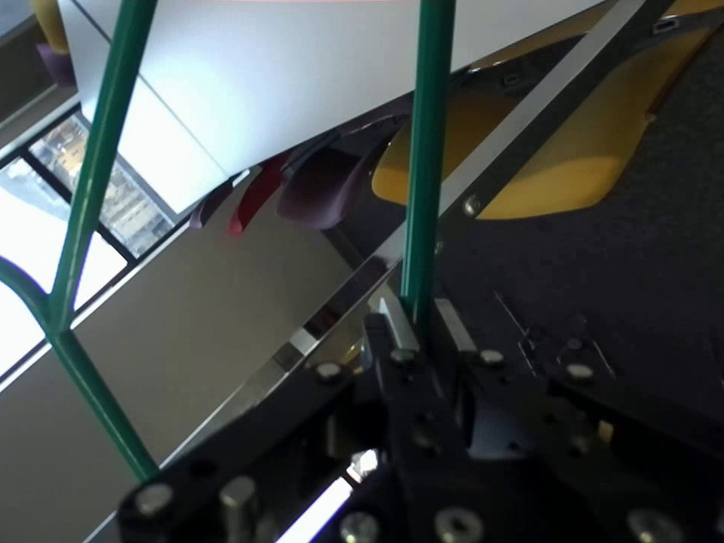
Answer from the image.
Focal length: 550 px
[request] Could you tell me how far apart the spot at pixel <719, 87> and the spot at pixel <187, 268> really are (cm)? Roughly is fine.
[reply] Somewhere around 325 cm.
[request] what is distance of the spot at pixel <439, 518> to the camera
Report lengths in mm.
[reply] 75 mm, roughly.
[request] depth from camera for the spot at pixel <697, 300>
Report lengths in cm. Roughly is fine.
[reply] Somewhere near 200 cm.
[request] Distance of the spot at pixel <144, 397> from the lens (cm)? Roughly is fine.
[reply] Roughly 371 cm.
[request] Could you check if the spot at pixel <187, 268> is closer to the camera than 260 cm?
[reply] No
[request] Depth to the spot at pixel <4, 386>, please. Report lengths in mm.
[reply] Looks like 3302 mm.
